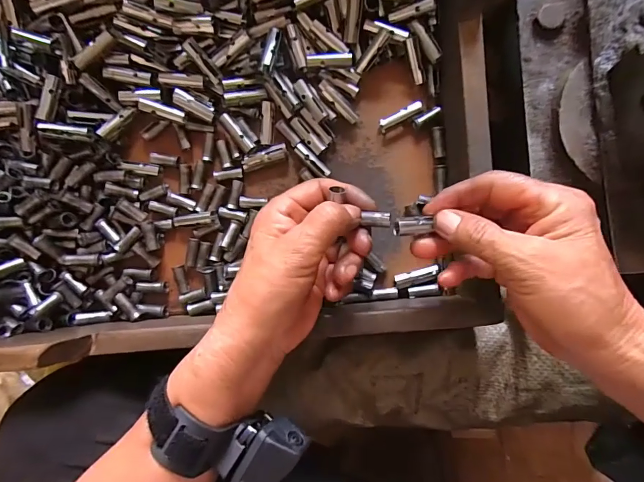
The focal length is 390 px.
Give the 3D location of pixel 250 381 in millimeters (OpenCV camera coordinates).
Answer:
(-44, 86, 238)

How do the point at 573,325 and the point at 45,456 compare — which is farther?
the point at 45,456

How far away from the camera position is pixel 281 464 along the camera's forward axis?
236 millimetres

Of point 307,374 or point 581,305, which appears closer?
point 581,305

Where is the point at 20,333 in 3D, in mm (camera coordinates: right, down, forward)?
(-237, 73, 306)

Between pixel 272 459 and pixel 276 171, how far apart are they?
0.723 feet

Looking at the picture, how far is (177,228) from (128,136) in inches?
3.57

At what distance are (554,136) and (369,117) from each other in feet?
0.470

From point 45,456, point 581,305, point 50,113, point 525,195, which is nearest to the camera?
point 581,305

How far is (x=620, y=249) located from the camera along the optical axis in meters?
0.268

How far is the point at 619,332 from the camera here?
0.621 feet

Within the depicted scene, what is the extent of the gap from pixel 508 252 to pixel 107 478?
10.65 inches

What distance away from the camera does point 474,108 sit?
0.915ft

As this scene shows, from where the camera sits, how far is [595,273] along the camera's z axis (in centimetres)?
19.2

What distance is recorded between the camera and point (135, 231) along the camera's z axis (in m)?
0.329

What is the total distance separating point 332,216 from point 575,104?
0.201m

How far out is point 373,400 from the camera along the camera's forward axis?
336 millimetres

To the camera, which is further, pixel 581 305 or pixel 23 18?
pixel 23 18

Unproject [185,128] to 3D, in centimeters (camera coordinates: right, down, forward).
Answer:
(-11.7, -9.7, 33.4)

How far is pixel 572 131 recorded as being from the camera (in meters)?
0.280

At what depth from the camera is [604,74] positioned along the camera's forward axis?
0.268m

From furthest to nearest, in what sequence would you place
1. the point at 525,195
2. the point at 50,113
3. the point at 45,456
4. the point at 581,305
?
the point at 50,113, the point at 45,456, the point at 525,195, the point at 581,305

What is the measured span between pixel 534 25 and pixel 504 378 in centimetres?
27.6
